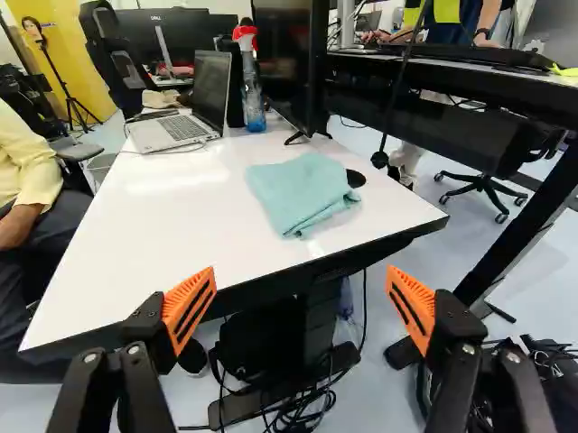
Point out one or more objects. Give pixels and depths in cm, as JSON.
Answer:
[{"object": "open laptop", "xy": [181, 129], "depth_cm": 69.6}, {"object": "monitor", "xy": [291, 63], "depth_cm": 55.6}, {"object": "spray bottle", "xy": [255, 99], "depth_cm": 65.9}, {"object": "green towel", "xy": [302, 191], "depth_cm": 40.3}, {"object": "white table", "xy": [163, 225], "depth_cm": 34.2}]

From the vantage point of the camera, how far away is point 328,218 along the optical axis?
35.7cm

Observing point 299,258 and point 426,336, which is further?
point 299,258

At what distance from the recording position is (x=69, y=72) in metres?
2.83

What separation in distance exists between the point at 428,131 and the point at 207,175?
0.53 meters

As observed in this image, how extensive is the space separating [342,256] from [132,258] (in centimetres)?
28.8

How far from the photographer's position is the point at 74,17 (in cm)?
269.6

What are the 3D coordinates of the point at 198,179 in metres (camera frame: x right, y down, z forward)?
(-0.219, -0.103, 0.474)

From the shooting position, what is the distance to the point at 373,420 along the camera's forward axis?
2.419 ft

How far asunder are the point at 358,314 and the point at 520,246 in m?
0.68

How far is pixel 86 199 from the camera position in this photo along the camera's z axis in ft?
2.33

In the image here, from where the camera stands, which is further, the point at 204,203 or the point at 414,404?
the point at 414,404

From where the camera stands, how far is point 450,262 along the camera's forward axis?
1.26 metres

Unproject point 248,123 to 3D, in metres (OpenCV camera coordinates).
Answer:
(-0.159, -0.335, 0.701)

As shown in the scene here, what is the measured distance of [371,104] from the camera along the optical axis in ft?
2.11

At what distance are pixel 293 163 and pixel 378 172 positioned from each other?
202 millimetres

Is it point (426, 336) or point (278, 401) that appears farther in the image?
point (278, 401)

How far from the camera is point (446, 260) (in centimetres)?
128.0
